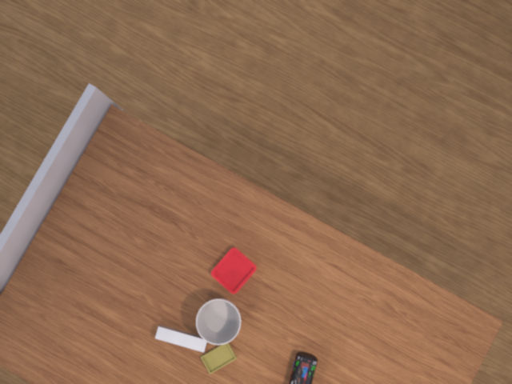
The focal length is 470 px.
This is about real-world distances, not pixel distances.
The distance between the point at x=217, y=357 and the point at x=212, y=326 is 7.5 centimetres.
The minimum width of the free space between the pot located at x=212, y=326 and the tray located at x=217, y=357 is 1.7 centimetres.
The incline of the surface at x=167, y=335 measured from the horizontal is 0 deg.
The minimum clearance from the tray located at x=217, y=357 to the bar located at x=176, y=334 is 0.8 centimetres.
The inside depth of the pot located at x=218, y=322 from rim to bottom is 5.9 centimetres.
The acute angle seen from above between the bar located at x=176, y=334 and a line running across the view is 16 deg.
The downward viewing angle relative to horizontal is 86 deg.
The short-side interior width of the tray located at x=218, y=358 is 4.0 centimetres.
